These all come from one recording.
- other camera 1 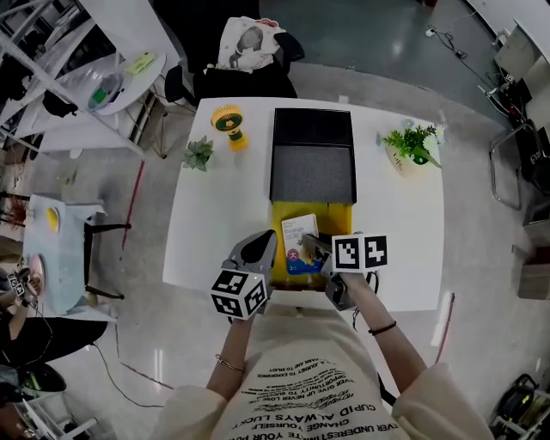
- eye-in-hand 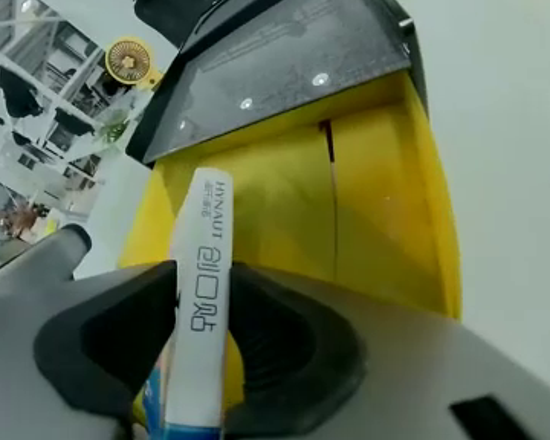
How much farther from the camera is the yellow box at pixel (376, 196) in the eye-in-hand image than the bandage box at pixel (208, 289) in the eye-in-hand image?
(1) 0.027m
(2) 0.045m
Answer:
1
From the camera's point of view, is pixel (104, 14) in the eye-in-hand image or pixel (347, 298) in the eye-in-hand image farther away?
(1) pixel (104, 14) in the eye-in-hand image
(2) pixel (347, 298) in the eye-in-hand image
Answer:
1
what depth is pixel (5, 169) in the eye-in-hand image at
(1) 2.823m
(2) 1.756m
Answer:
1
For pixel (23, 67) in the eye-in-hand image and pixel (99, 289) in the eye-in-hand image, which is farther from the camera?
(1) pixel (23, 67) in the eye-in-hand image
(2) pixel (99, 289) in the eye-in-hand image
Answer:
1
